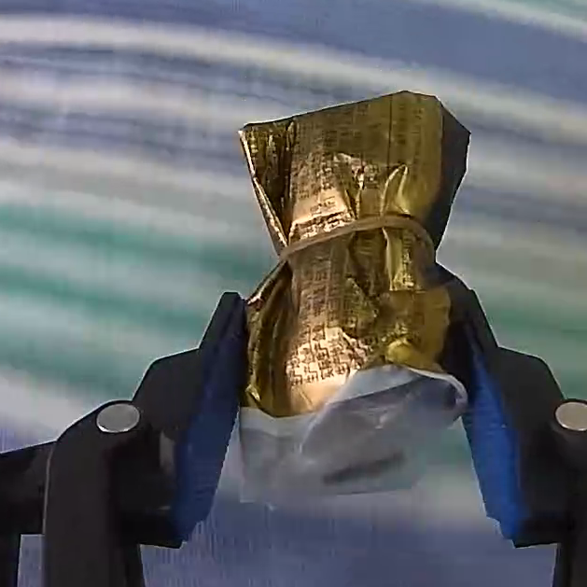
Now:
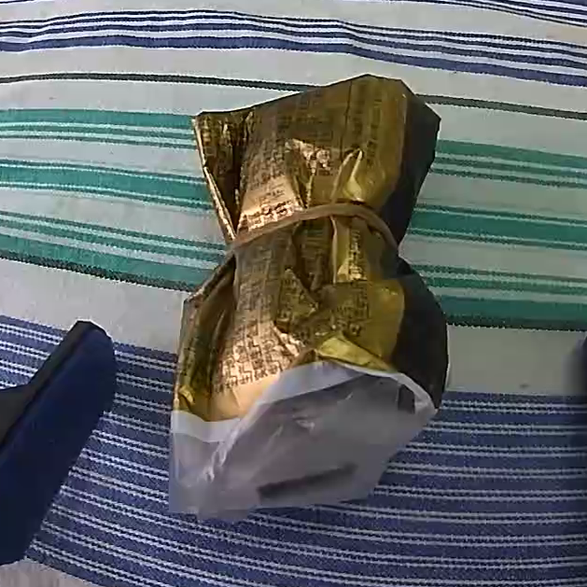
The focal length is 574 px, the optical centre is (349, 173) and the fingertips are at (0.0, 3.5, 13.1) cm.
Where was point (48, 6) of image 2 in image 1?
[63, 89]
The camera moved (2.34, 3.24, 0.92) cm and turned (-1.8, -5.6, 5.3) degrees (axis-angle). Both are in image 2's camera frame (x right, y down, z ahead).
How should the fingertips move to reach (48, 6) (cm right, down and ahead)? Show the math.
Same point in image 1: (63, 89)
Lens distortion: too large to triangulate
Depth ≈ 18.1 cm
Right of the camera ≈ -10.9 cm
Down from the camera ≈ -6.0 cm
From the fingertips = (right, down, depth) − fingertips = (-10.9, -6.0, 18.1) − (0.0, 3.5, 13.1) = (-10.9, -9.5, 5.0) cm
Would the fingertips close on that exact spot? no
